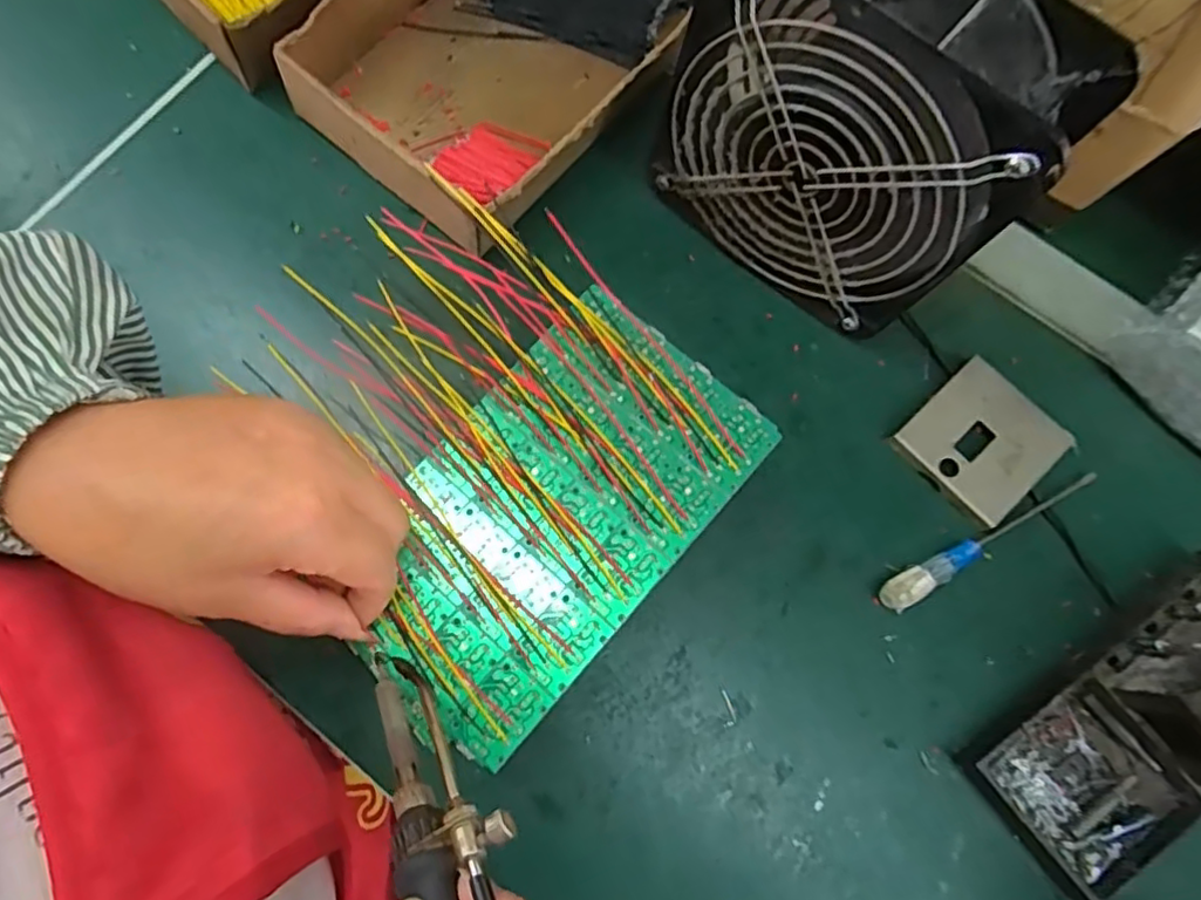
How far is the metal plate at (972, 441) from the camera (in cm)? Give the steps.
Edge pixels: (932, 395), (1033, 487)
Actual size across the line of sight ≈ 6.9 cm
Size in pixels = √((1033 − 932)² + (487 − 395)²) = 137 px
Focal length ≈ 700 px
Distance from the camera = focal length × actual size ÷ size in pixels = 700 × 6.9 ÷ 137 = 35.3 cm
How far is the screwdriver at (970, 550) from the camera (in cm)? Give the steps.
Edge pixels: (880, 604), (1095, 478)
Actual size across the line of sight ≈ 12.1 cm
Size in pixels = √((1095 − 880)² + (604 − 478)²) = 249 px
Distance from the camera = focal length × actual size ÷ size in pixels = 700 × 12.1 ÷ 249 = 34.0 cm
